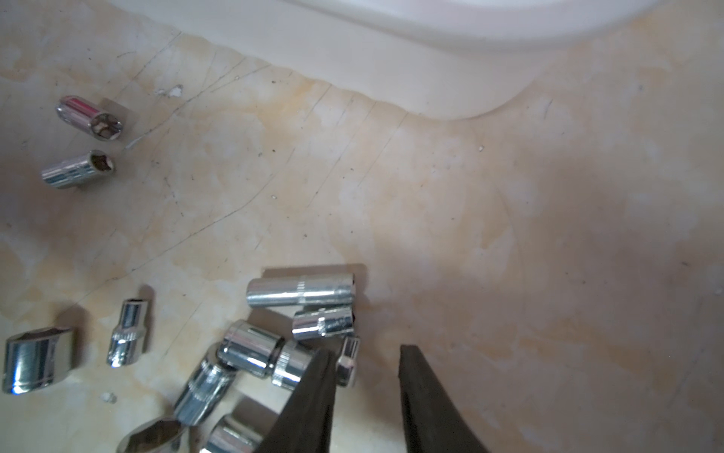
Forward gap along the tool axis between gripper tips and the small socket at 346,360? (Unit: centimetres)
0.9 cm
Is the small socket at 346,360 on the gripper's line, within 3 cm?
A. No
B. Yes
B
